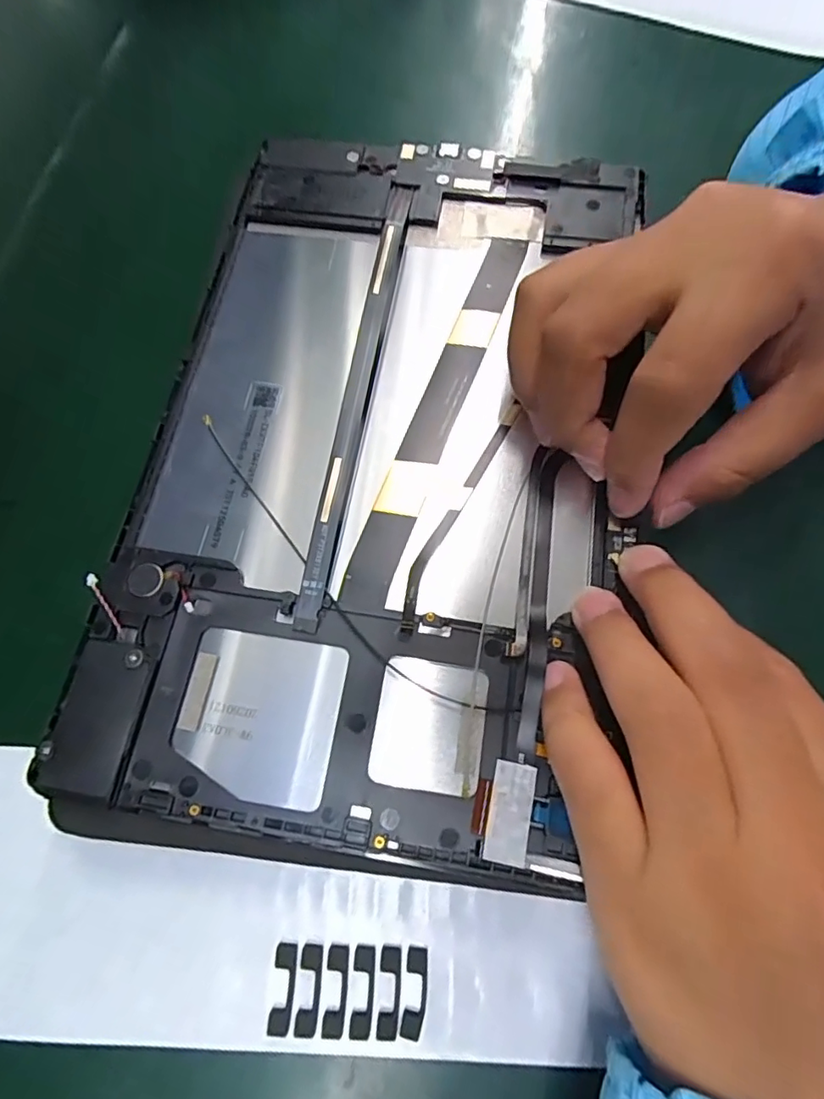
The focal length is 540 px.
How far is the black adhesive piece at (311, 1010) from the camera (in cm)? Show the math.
Opposite edges: (313, 943), (304, 1038)
Physical size ≈ 2.5 cm
Size in pixels = √((313 - 304)² + (1038 - 943)²) = 95 px
Distance from the camera = focal length × physical size / size in pixels = 540 × 2.5 / 95 = 14.2 cm
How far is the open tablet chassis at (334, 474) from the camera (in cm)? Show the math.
Opposite edges: (411, 144), (310, 866)
Physical size ≈ 22.7 cm
Size in pixels = √((411 - 310)² + (866 - 144)²) = 729 px
Distance from the camera = focal length × physical size / size in pixels = 540 × 22.7 / 729 = 16.8 cm
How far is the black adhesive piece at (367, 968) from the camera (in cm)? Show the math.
Opposite edges: (365, 945), (359, 1040)
Physical size ≈ 2.5 cm
Size in pixels = √((365 - 359)² + (1040 - 945)²) = 95 px
Distance from the camera = focal length × physical size / size in pixels = 540 × 2.5 / 95 = 14.2 cm
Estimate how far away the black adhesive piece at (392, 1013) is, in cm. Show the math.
Opposite edges: (392, 946), (386, 1041)
Physical size ≈ 2.5 cm
Size in pixels = √((392 - 386)² + (1041 - 946)²) = 95 px
Distance from the camera = focal length × physical size / size in pixels = 540 × 2.5 / 95 = 14.2 cm
